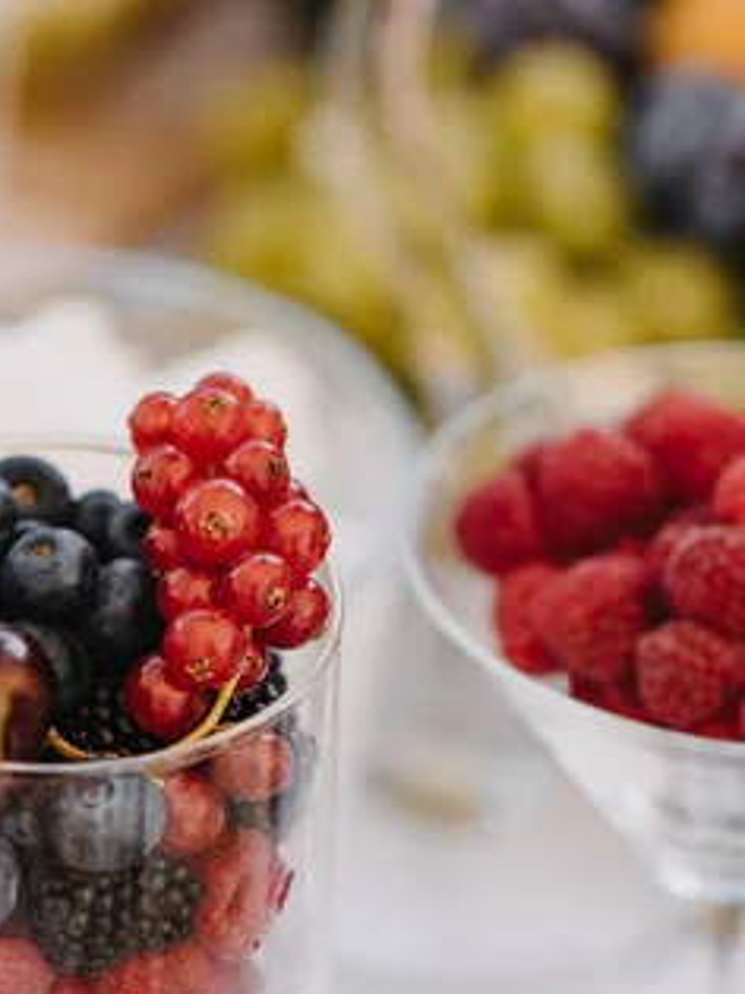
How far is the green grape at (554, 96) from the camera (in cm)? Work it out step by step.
Edges: (489, 99), (619, 99)
Real size ≈ 3.2 cm
Size in pixels = 619 − 489 = 130 px
Focal length ≈ 4080 px
Distance from the camera = focal length × real size ÷ size in pixels = 4080 × 3.2 ÷ 130 = 100.4 cm
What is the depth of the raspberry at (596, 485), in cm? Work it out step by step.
Edges: (534, 512), (657, 474)
Real size ≈ 2.1 cm
Size in pixels = √((657 − 534)² + (512 − 474)²) = 129 px
Distance from the camera = focal length × real size ÷ size in pixels = 4080 × 2.1 ÷ 129 = 66.4 cm
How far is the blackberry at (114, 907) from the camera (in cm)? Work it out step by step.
Edges: (28, 921), (199, 900)
Real size ≈ 2.4 cm
Size in pixels = √((199 − 28)² + (921 − 900)²) = 172 px
Distance from the camera = focal length × real size ÷ size in pixels = 4080 × 2.4 ÷ 172 = 56.9 cm
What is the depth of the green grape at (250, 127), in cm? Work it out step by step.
Edges: (256, 67), (256, 175)
Real size ≈ 2.9 cm
Size in pixels = 175 − 67 = 108 px
Distance from the camera = focal length × real size ÷ size in pixels = 4080 × 2.9 ÷ 108 = 109.6 cm
